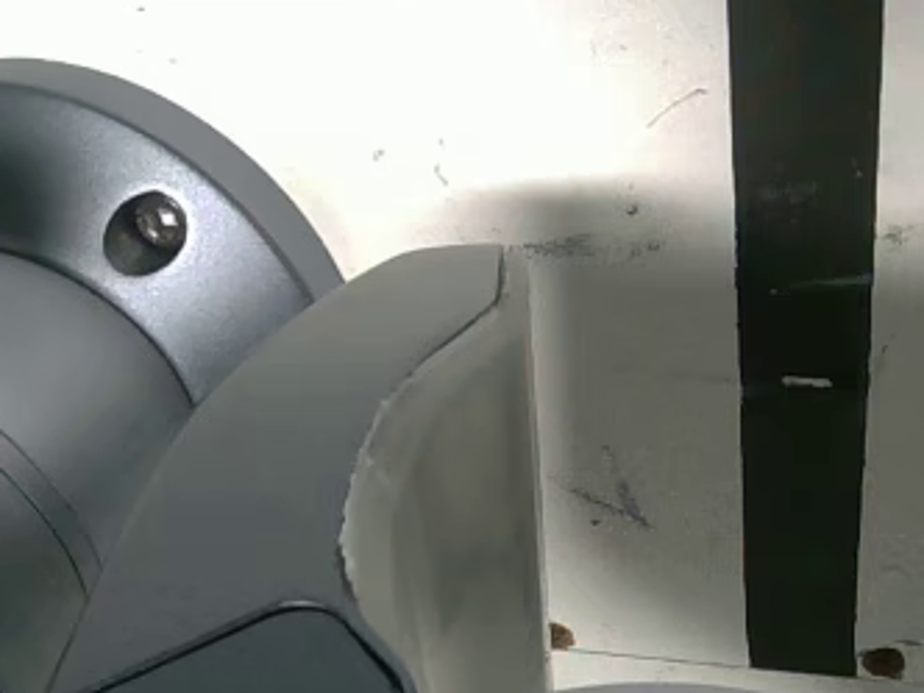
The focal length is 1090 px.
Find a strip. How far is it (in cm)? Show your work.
Pixel: (802, 246)
Opposite edges: (736, 250), (872, 250)
Span in the image = 872 - 736 = 136 px
Physical span ≈ 2.0 cm
Distance = focal length × physical span / span in the image = 1090 × 2.0 / 136 = 16.0 cm
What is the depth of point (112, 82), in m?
0.17
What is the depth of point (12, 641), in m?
0.14
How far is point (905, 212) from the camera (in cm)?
15.5
